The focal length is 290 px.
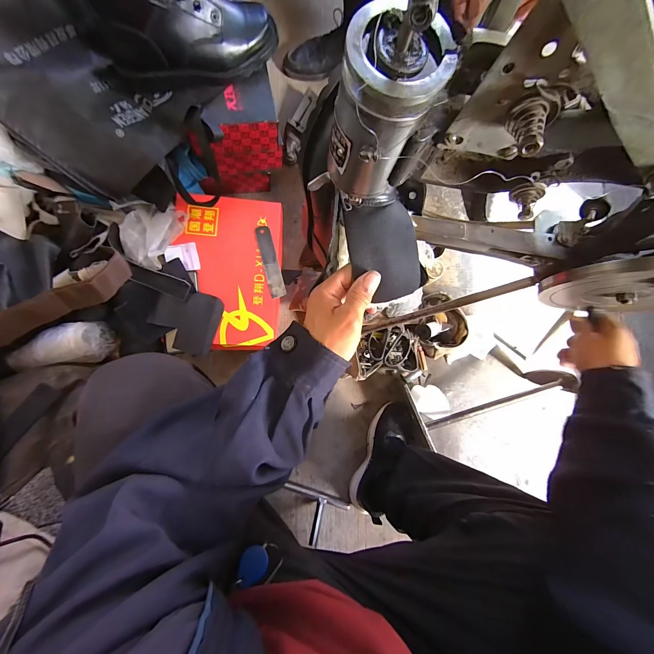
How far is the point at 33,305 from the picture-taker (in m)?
0.44

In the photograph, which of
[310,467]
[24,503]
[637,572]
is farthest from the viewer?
[310,467]

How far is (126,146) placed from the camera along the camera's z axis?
0.47m

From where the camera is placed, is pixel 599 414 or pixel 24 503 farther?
pixel 24 503

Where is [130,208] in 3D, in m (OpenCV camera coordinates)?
(-0.390, -0.235, 0.577)

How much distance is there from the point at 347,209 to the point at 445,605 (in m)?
0.46

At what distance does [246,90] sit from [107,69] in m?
0.22

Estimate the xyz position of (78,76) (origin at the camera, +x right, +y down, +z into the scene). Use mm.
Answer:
(-382, -385, 447)

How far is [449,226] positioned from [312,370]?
0.752 feet

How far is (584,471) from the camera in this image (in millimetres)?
317

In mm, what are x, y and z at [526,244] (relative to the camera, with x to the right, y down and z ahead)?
(237, -98, 345)

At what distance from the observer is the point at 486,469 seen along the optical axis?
764 millimetres

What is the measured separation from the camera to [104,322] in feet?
1.90

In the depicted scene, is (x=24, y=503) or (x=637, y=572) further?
(x=24, y=503)

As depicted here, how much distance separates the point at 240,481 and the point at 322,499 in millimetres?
532

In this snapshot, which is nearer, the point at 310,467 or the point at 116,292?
the point at 116,292

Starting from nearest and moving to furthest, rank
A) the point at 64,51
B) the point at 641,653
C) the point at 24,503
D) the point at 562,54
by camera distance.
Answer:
the point at 562,54, the point at 641,653, the point at 24,503, the point at 64,51

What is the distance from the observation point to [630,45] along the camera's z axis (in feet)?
0.40

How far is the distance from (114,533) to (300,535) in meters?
0.58

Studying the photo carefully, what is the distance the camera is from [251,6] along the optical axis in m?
0.48

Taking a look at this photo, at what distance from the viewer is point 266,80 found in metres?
0.53

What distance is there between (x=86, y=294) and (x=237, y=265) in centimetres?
25.9

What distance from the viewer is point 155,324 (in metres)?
0.57
